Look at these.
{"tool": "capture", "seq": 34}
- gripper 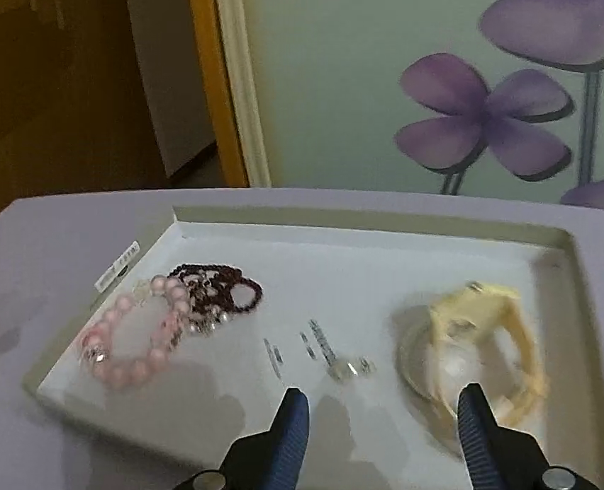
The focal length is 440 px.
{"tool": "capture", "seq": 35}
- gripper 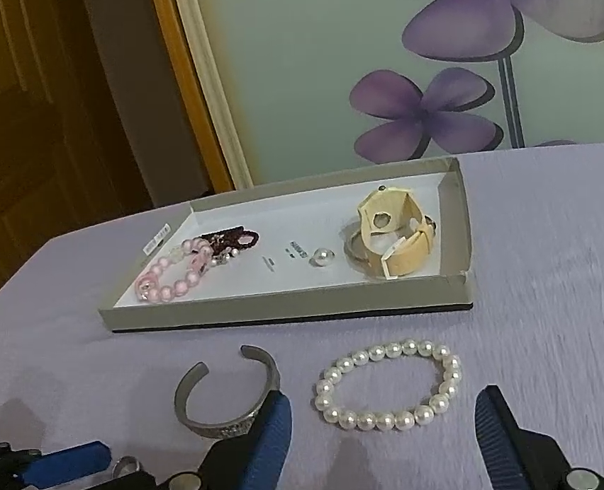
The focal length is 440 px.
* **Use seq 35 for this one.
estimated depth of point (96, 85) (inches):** 68.1
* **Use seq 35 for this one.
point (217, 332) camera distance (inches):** 12.0
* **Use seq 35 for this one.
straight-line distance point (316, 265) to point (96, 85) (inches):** 72.6
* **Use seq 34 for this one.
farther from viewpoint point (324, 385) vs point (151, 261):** point (151, 261)
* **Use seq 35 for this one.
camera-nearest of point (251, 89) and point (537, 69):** point (537, 69)
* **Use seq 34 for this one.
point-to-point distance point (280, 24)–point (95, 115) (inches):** 46.5
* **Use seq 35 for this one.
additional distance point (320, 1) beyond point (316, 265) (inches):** 13.9
